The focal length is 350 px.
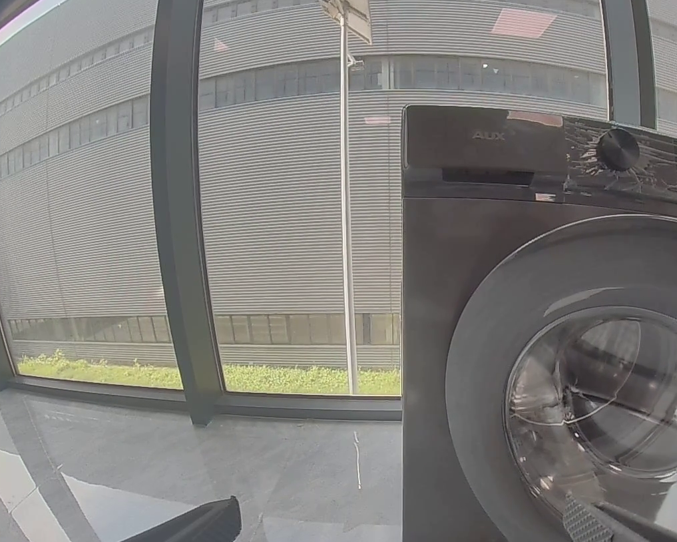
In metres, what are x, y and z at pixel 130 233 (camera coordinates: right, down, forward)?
(-0.808, -0.164, 1.276)

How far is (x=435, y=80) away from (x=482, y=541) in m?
1.236

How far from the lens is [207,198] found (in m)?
1.206

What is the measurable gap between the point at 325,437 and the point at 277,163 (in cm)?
92.1

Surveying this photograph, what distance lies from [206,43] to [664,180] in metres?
1.383

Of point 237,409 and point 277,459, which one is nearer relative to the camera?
point 277,459

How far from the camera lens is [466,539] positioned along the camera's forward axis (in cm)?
50.8

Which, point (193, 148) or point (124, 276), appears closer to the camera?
point (193, 148)

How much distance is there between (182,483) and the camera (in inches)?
34.24

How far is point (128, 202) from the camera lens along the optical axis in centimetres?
125.6

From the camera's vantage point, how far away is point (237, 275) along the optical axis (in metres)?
1.228

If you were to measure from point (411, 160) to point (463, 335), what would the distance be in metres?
0.233

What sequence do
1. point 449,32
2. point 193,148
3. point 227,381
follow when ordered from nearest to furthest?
1. point 449,32
2. point 193,148
3. point 227,381

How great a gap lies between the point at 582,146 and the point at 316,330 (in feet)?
3.244

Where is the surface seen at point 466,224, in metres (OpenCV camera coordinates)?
(0.164, -0.064, 0.433)

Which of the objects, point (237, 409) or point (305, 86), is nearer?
point (305, 86)

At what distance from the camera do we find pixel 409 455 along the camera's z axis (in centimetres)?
49.9

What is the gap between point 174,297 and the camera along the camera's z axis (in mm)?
1118

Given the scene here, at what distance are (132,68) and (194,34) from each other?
281 mm

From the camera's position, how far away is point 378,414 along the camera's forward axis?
1.140m

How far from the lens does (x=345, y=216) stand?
3.672 ft

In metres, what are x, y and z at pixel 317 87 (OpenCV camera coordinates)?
(-0.079, -0.594, 1.082)

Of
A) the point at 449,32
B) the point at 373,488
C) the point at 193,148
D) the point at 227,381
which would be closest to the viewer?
the point at 373,488
